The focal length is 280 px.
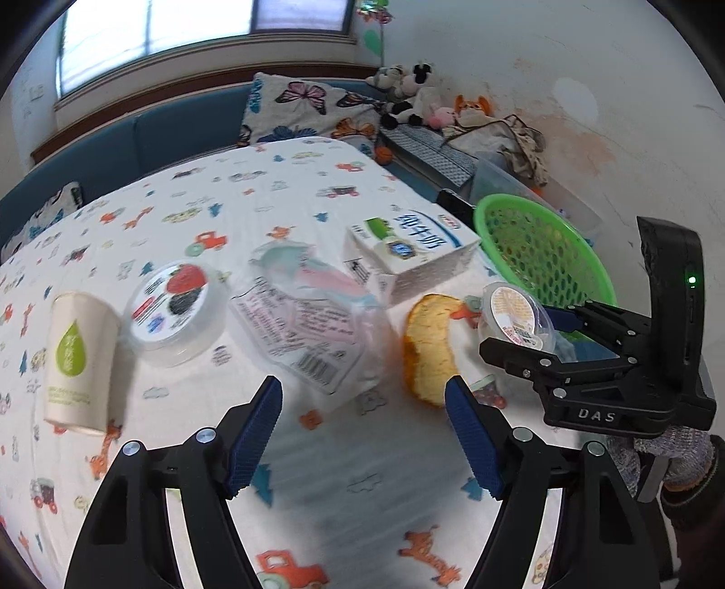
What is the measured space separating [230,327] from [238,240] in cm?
10.4

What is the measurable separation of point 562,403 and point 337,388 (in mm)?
123

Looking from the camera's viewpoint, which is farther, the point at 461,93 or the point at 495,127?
the point at 461,93

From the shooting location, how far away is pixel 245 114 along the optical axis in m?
0.83

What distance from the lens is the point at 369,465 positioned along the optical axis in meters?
0.15

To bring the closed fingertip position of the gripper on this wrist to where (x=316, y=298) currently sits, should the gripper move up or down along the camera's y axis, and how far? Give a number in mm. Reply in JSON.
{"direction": "up", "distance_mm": 41}

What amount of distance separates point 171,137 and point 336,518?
49.48 inches

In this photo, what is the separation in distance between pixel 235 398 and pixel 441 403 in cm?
13.2

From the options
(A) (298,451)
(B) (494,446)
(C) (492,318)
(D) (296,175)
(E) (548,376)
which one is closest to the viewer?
(B) (494,446)

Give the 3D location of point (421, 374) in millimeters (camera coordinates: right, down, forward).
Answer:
(36, 39, 161)

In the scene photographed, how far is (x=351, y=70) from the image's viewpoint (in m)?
1.13

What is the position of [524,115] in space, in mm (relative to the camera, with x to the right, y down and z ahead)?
(619, -733, 736)

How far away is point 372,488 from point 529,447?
11.0 cm

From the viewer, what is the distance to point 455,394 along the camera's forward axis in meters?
0.10

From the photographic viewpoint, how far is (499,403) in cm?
18.2

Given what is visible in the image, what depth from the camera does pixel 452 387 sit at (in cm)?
10.3

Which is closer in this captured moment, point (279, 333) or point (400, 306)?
point (279, 333)

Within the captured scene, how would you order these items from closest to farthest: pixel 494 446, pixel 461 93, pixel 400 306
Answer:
pixel 494 446 → pixel 400 306 → pixel 461 93

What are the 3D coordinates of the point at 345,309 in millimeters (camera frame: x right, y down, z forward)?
(-10, 1, 176)

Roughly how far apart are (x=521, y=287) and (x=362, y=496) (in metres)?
0.25

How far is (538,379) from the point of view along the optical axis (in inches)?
5.01

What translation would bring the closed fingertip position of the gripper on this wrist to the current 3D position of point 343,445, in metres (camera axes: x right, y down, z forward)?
(-0.010, 0.048, 0.023)

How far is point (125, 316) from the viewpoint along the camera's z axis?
0.526 feet

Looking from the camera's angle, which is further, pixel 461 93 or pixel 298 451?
pixel 461 93

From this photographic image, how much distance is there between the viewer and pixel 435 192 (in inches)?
39.99

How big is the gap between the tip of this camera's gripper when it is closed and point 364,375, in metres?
0.04

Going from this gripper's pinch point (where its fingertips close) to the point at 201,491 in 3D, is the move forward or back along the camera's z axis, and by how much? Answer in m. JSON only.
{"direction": "back", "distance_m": 0.082}
